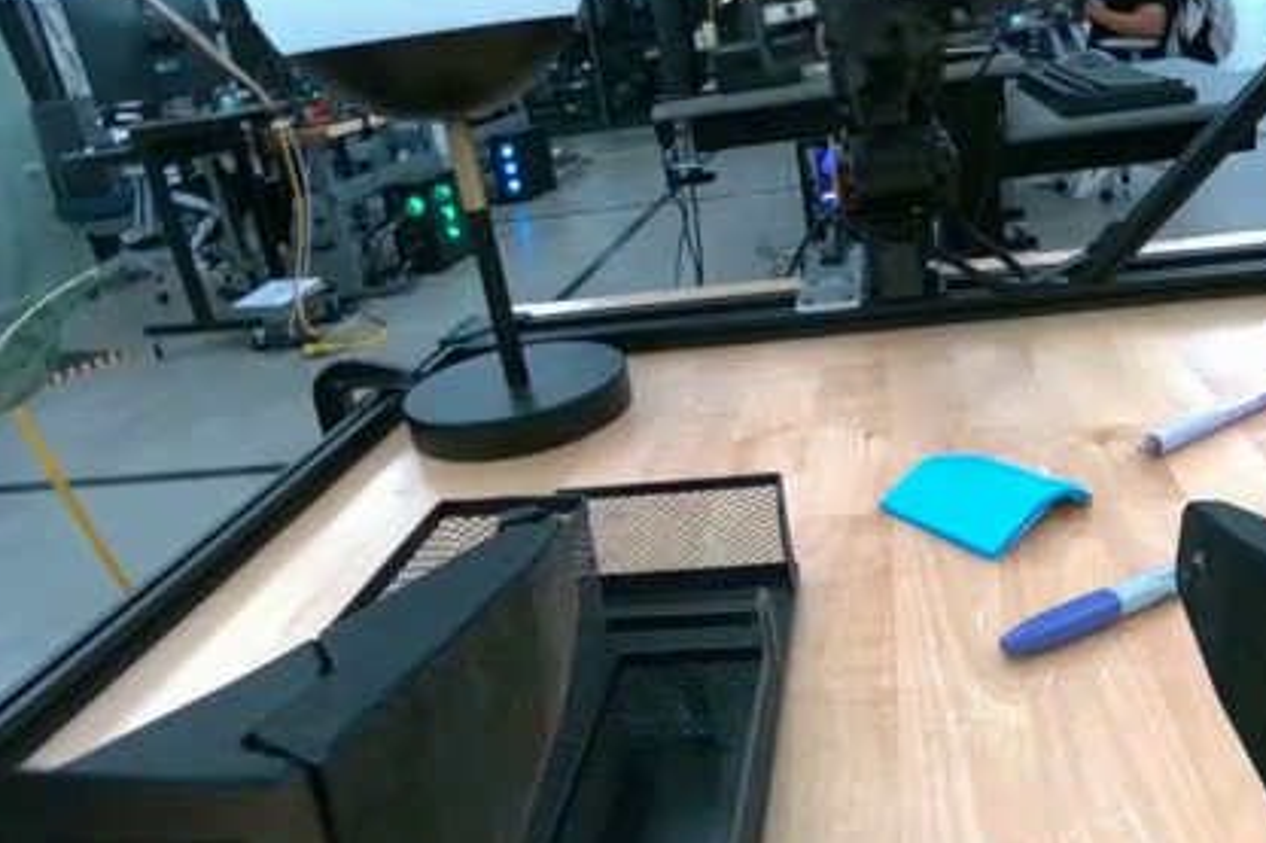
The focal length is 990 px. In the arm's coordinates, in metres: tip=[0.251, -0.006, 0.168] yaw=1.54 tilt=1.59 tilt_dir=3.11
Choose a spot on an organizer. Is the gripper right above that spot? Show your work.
Organizer: pixel (628, 646)
Spot straight below the gripper: below the picture
Gap right in the picture ≈ -0.097 m
Gap up in the picture ≈ 0.246 m
Picture right, in the arm's axes = (cos(yaw), sin(yaw)) = (cos(1.54), sin(1.54)) = (0.031, 1.000)
Picture up, in the arm's axes = (-sin(yaw), cos(yaw)) = (-1.000, 0.031)
Move = gap right * picture right + gap up * picture up = -0.097 * (0.031, 1.000) + 0.246 * (-1.000, 0.031) = (-0.249, -0.089) m
Goal = tip + move = (0.251, -0.006) + (-0.249, -0.089) = (0.002, -0.095) m
Length of the move = sqrt((-0.249)^2 + (-0.089)^2) = 0.264 m
Lined up (within 0.02 m)? 0.264 >= 0.02, so no
